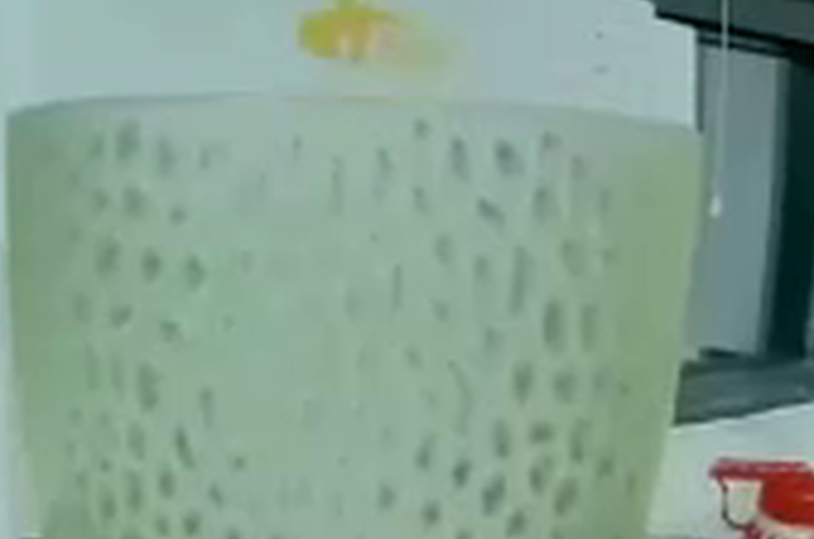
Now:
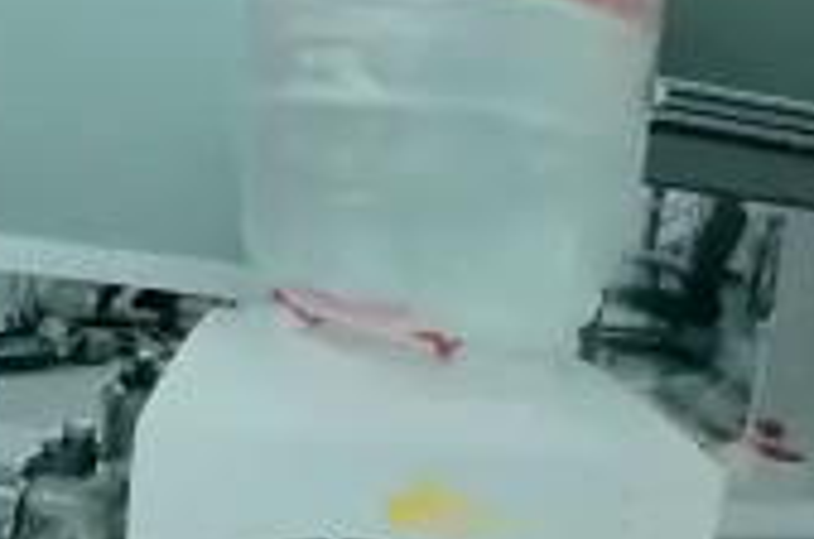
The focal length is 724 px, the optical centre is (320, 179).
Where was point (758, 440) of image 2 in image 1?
hidden
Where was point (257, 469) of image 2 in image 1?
out of view
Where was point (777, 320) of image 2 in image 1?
hidden
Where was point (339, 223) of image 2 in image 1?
out of view
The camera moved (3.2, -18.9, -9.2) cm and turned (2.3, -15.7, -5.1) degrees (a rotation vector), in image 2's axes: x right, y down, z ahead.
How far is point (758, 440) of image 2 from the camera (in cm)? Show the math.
In image 1: hidden, so can't triangulate
Depth by eye ≈ 135.6 cm
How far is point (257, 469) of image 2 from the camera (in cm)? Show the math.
In image 1: out of view, so can't triangulate
Depth by eye ≈ 32.2 cm
